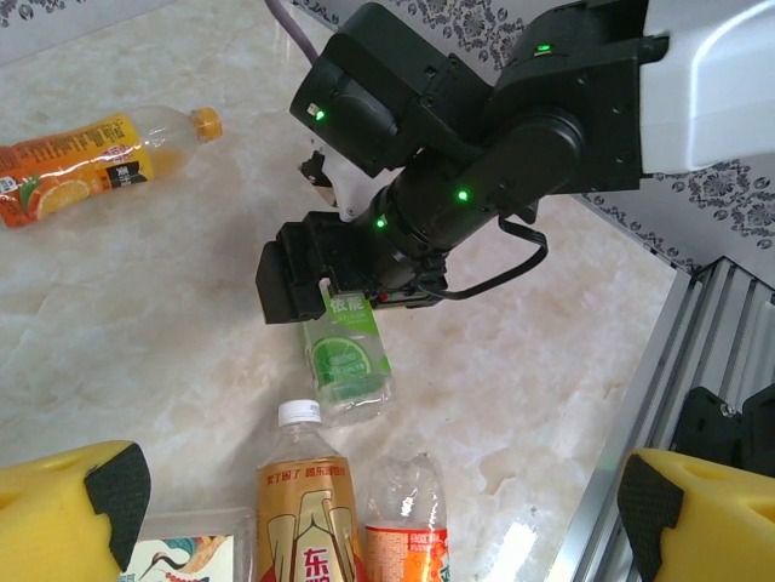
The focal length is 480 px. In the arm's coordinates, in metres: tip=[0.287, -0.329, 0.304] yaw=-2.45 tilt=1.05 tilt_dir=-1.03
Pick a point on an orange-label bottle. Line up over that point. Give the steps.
Orange-label bottle: at (308, 524)
Where the gripper would land: (286, 556)
Offset right in the image ≈ 0.011 m
Offset up in the image ≈ 0.017 m
Image right, in the arm's axes = (cos(yaw), sin(yaw)) = (cos(-2.45), sin(-2.45)) = (-0.770, -0.638)
Image up, in the arm's axes = (-sin(yaw), cos(yaw)) = (0.638, -0.770)
Move = offset right × image right + offset up × image up = 0.011 × (-0.770, -0.638) + 0.017 × (0.638, -0.770) = (0.002, -0.020) m
New position = tip + move = (0.287, -0.329) + (0.002, -0.020) = (0.289, -0.349) m
Distance to move = √(0.002² + (-0.020)²) = 0.02010 m
Lined up already (within 0.02 m)? 0.02010 ≥ 0.02, so no
